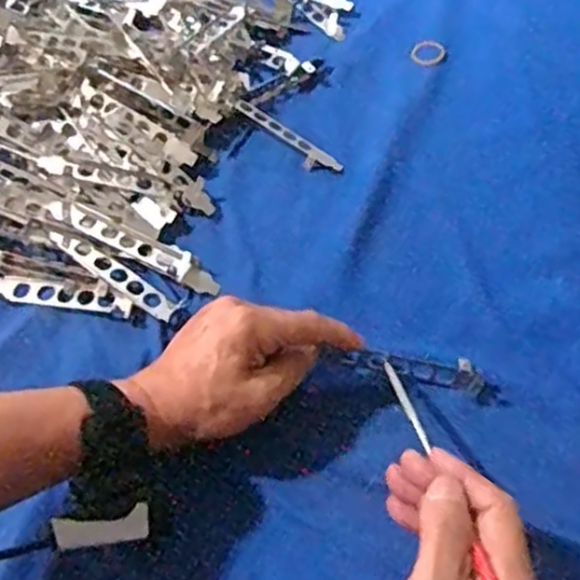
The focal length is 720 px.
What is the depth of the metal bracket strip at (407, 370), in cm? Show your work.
Opposite edges: (326, 352), (497, 393)
Real size ≈ 11.8 cm
Size in pixels = √((497 - 326)² + (393 - 352)²) = 176 px
Depth = focal length × real size / size in pixels = 720 × 11.8 / 176 = 48.3 cm
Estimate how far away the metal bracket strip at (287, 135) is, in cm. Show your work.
Opposite edges: (236, 103), (341, 173)
Real size ≈ 10.7 cm
Size in pixels = √((341 - 236)² + (173 - 103)²) = 126 px
Depth = focal length × real size / size in pixels = 720 × 10.7 / 126 = 61.1 cm
